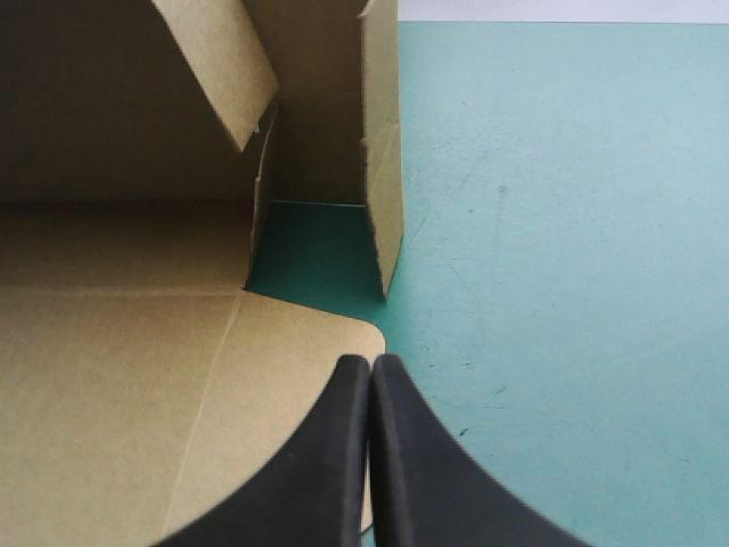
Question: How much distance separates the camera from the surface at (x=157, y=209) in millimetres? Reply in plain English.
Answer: The depth of the surface at (x=157, y=209) is 432 millimeters.

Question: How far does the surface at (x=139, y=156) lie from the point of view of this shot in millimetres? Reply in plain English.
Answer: In camera coordinates, the surface at (x=139, y=156) has a depth of 386 millimeters.

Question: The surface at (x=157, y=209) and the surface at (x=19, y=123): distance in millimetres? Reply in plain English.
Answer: The estimated distance from the surface at (x=19, y=123) to the surface at (x=157, y=209) is 106 millimeters.

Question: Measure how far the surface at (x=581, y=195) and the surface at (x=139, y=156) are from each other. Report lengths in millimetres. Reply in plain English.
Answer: Between the surface at (x=581, y=195) and the surface at (x=139, y=156), the distance is 320 millimeters.

